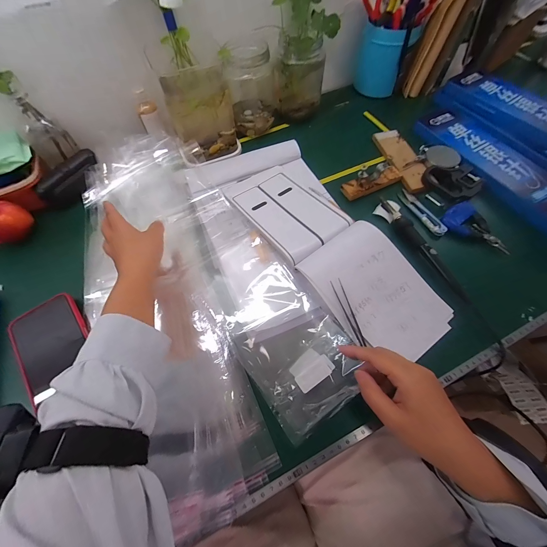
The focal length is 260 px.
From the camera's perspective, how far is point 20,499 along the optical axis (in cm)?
15.7

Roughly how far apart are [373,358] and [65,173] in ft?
1.731

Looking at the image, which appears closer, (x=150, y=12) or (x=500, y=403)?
(x=150, y=12)

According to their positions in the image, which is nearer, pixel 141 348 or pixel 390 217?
pixel 141 348

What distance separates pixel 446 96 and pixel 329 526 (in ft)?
2.540

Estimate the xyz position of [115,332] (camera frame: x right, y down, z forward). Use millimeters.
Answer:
(-140, 52, 228)

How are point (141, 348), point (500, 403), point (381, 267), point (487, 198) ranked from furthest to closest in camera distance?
1. point (500, 403)
2. point (487, 198)
3. point (381, 267)
4. point (141, 348)

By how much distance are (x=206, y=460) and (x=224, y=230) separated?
0.301 m

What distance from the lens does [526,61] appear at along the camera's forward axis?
0.719 m

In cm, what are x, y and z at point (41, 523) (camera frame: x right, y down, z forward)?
(-13.3, 14.3, 14.8)

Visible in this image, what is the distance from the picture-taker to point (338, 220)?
0.386m

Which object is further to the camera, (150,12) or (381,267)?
(150,12)

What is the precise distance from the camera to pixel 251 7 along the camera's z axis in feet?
1.723

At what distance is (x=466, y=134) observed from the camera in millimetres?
494

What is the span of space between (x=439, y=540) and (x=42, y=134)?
77.6 centimetres

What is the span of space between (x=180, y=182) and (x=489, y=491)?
529 millimetres

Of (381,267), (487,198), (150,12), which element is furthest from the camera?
(487,198)

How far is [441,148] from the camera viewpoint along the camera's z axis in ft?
1.503

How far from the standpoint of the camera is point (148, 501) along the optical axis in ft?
0.618

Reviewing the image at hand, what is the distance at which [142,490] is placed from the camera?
0.614 feet

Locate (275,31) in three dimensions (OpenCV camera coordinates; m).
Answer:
(0.004, -0.434, 0.463)

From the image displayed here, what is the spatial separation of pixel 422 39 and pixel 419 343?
62.0 cm

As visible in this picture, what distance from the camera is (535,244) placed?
15.64 inches
